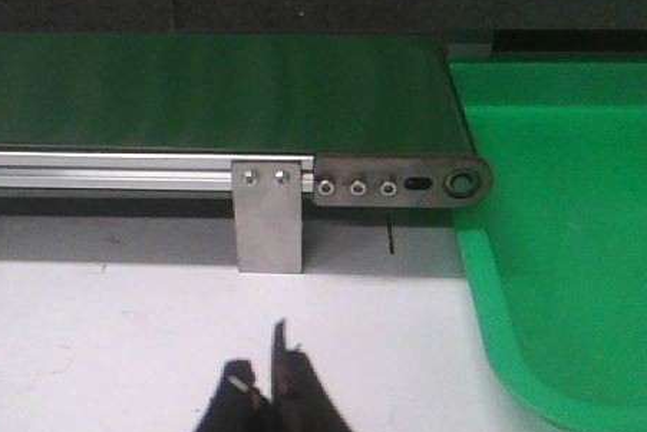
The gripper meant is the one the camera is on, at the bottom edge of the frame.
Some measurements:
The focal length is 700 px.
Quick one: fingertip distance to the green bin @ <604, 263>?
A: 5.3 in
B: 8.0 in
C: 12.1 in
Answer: C
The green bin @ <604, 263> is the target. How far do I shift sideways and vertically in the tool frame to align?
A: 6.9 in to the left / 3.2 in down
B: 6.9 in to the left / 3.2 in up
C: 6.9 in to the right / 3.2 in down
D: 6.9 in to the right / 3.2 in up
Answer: C
